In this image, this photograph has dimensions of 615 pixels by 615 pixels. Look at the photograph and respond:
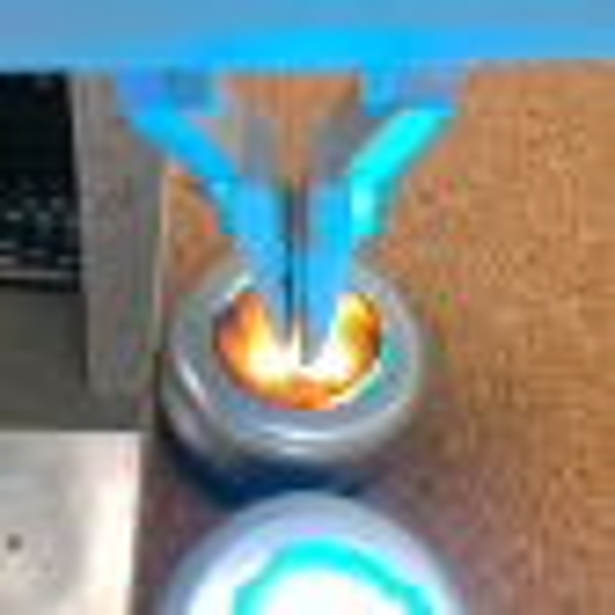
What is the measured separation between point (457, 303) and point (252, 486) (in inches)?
4.13

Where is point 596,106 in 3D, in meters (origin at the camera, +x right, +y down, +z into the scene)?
(0.122, -0.088, 0.337)

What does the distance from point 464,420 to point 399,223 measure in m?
0.08

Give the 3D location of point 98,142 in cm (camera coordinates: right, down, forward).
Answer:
(-32.5, -25.0, 116.3)

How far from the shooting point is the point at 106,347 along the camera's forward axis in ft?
5.00

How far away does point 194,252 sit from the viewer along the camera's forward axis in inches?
9.81

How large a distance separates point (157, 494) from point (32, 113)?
5.239ft

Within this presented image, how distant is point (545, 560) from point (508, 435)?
0.120ft

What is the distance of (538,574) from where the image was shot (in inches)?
8.11

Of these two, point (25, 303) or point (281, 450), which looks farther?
point (25, 303)

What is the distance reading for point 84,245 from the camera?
1317 millimetres

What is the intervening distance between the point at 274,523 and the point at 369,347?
0.168ft

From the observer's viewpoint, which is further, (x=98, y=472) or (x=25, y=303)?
(x=25, y=303)

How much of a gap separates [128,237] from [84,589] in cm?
80.2

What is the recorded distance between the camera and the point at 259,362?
18.1 cm

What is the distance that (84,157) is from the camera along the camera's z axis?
3.867 feet

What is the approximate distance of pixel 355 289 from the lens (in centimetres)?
19.5

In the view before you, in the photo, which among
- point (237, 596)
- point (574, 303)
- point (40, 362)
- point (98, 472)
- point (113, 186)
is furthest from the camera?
point (40, 362)

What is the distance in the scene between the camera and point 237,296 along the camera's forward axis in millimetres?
189

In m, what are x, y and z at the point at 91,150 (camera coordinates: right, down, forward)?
(-0.339, -0.241, 1.172)

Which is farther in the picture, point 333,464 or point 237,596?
point 333,464

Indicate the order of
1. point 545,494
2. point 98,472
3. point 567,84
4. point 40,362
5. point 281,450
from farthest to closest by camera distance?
point 40,362, point 98,472, point 567,84, point 545,494, point 281,450

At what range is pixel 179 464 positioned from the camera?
198 mm
